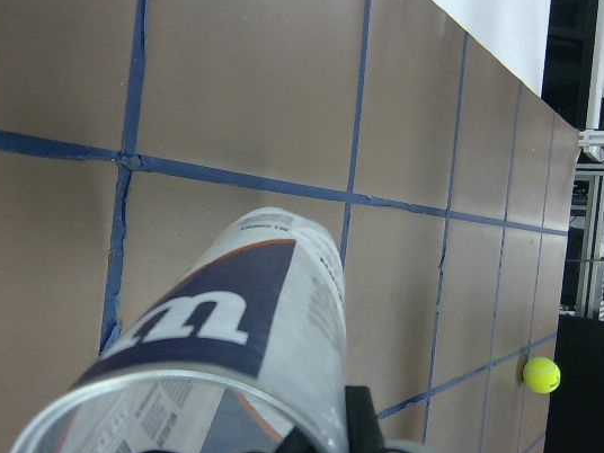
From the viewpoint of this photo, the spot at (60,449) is 15 centimetres away.
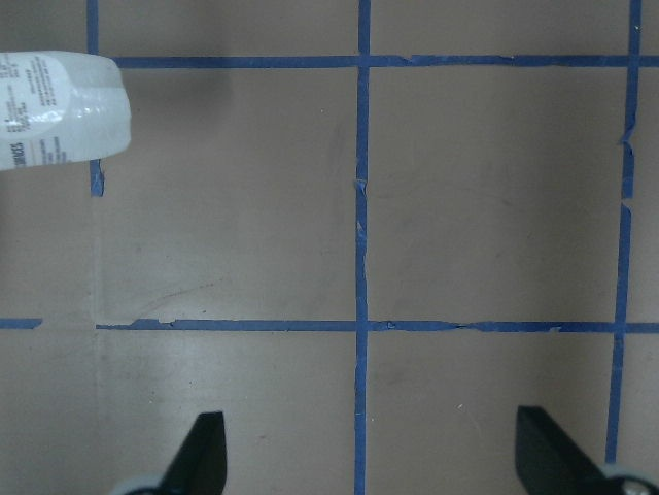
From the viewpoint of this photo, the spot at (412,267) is 44 centimetres away.
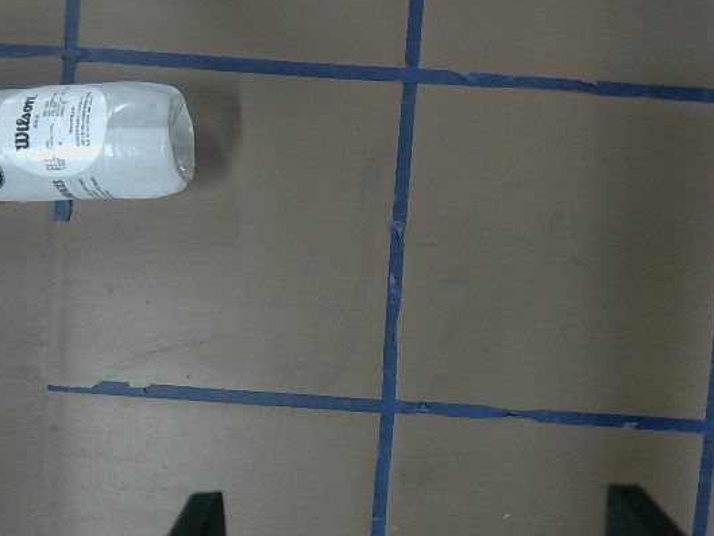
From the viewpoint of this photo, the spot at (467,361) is 45 centimetres away.
